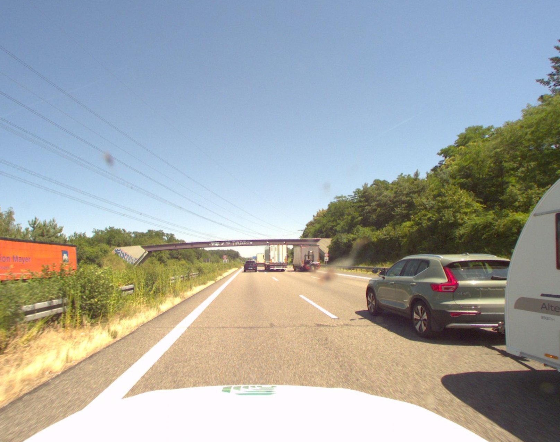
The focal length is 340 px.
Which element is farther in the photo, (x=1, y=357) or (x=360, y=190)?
(x=360, y=190)

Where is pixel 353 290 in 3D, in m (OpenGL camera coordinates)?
(3.59, -3.45, -17.04)

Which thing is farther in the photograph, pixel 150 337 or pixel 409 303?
pixel 409 303

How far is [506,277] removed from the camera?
17.1ft

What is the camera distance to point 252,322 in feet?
26.5

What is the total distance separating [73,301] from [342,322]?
20.5 feet

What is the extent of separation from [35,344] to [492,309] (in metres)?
7.51

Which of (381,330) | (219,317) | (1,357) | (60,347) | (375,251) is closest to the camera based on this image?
(1,357)

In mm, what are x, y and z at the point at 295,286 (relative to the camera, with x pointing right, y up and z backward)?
(882, -3819, -19674)

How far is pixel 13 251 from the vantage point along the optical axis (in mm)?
21585

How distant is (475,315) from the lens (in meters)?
5.27

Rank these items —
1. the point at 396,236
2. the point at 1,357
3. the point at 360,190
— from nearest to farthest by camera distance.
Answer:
the point at 1,357 → the point at 396,236 → the point at 360,190

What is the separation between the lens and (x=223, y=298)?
541 inches

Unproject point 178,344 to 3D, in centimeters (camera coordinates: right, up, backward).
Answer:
(-189, -225, -588)

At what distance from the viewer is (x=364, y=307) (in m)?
10.8

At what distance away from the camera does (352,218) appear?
6720cm

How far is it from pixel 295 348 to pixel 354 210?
7375 centimetres

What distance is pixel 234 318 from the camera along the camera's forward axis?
865 cm

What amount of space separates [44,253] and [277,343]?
27.0 m

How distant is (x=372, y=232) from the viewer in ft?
164

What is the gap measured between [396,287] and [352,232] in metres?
60.4

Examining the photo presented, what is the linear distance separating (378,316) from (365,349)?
3670 millimetres

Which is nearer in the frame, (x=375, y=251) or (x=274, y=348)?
(x=274, y=348)
